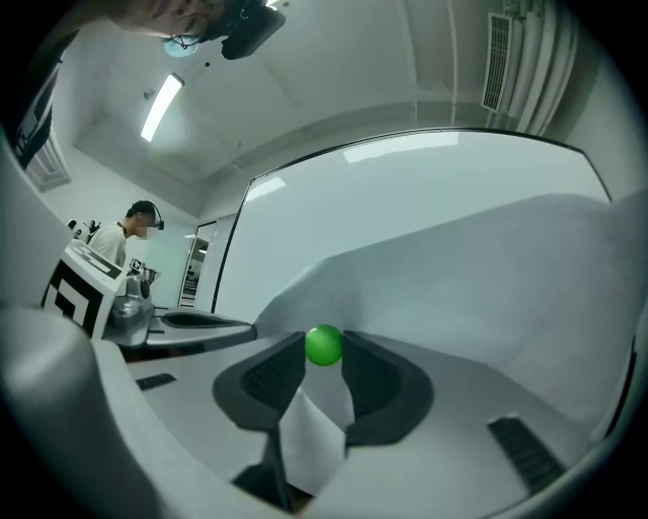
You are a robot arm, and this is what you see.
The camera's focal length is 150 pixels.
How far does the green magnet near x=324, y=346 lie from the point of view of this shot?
~10.2 centimetres
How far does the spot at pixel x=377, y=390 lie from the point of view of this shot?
~6.4 centimetres
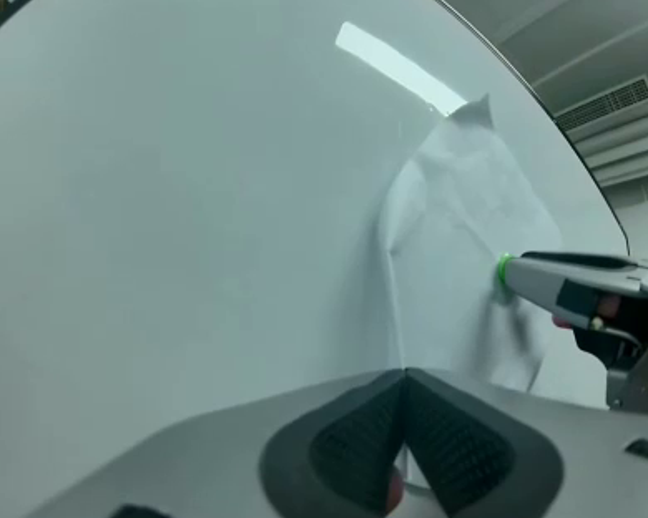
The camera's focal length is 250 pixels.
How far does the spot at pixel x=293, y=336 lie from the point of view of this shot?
~11.9 centimetres
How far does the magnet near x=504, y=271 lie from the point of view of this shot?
~16.0 centimetres
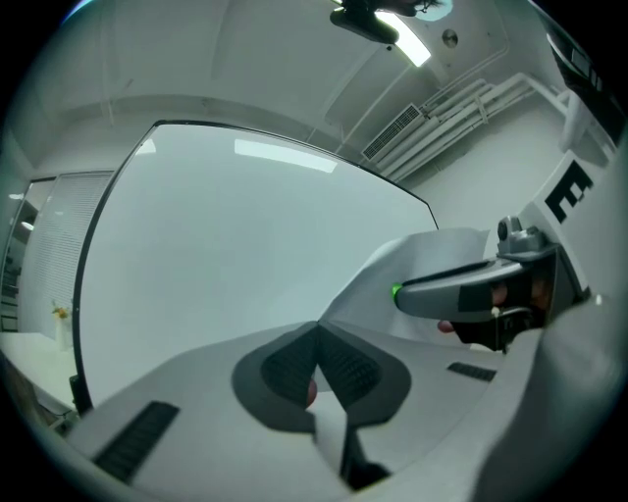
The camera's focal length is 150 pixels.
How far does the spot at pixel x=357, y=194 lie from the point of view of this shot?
~38.6 centimetres
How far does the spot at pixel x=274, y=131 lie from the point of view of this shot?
~161.8 centimetres
